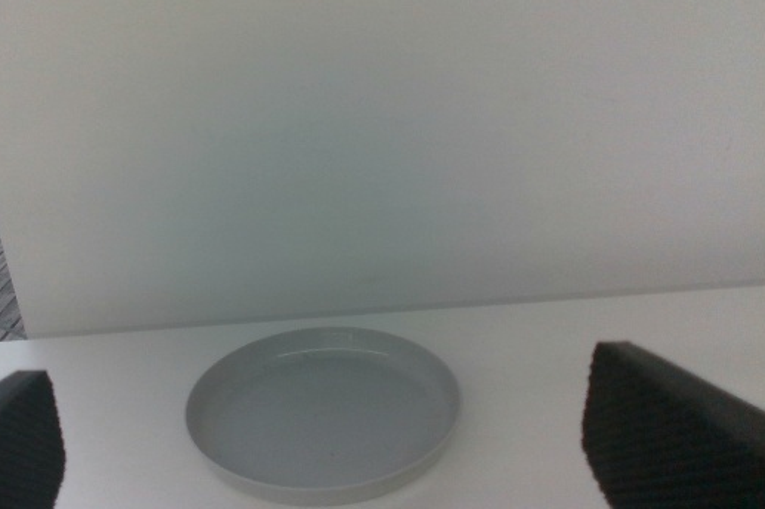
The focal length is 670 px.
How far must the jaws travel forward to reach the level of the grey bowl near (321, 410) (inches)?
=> 11.4
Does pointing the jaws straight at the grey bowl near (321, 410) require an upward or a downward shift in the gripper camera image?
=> down
